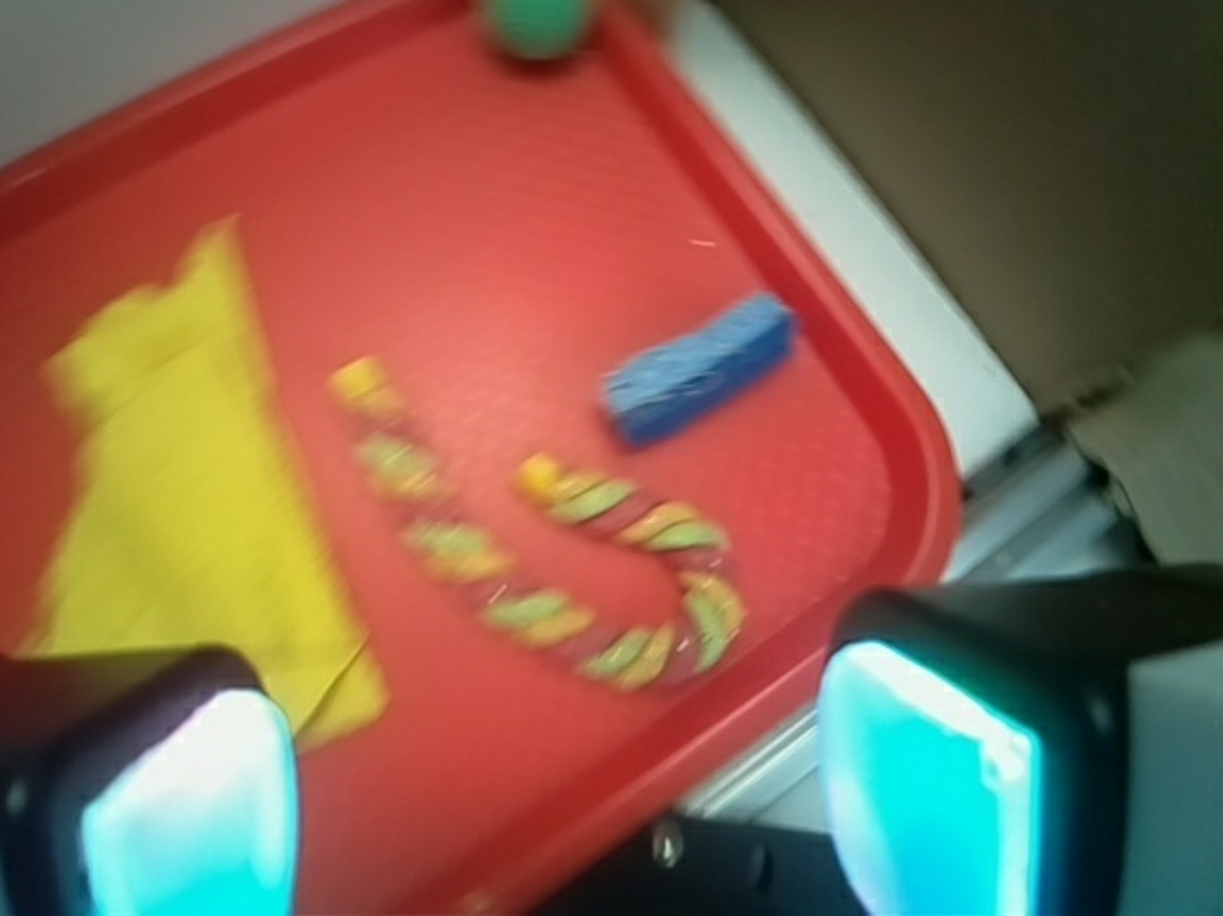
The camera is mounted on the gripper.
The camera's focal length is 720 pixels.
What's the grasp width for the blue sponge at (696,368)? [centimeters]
about 2.8 centimeters
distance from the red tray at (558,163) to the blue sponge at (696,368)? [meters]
about 0.106 meters
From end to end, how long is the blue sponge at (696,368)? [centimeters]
about 7.5 centimeters
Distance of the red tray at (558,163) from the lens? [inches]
about 11.3 inches
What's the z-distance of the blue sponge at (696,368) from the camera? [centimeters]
about 24.4 centimeters
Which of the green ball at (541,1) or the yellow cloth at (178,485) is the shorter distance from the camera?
the yellow cloth
